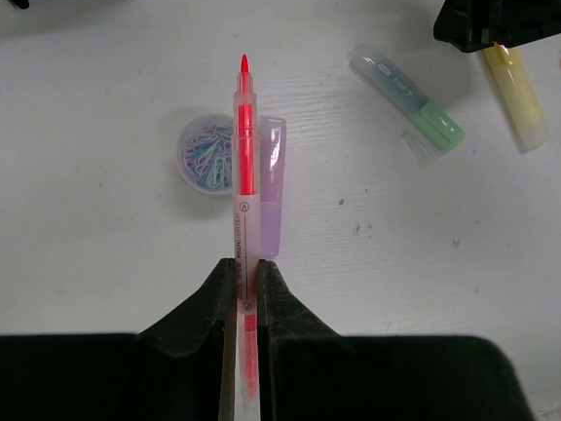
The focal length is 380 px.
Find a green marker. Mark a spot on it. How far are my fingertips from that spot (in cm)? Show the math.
Where the fingertips would meet: pixel (250, 267), depth ≈ 14.9 cm
Green marker: pixel (370, 63), depth ≈ 33.2 cm
Ahead = object depth - fingertip depth = 33.2 - 14.9 = 18.3 cm
Right of the fingertips ≈ 9.8 cm
Down from the fingertips ≈ -15.8 cm
Straight-line distance = √(ahead² + right² + down²) = √(18.3² + 9.8² + (-15.8)²) = 26.1 cm
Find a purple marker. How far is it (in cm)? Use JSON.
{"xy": [273, 128], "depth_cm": 32.3}
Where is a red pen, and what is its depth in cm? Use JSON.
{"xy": [246, 195], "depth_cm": 13.2}
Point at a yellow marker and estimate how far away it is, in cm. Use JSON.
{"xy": [506, 66], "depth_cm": 32.8}
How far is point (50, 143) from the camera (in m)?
0.323
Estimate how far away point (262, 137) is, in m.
0.322
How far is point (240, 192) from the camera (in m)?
0.132
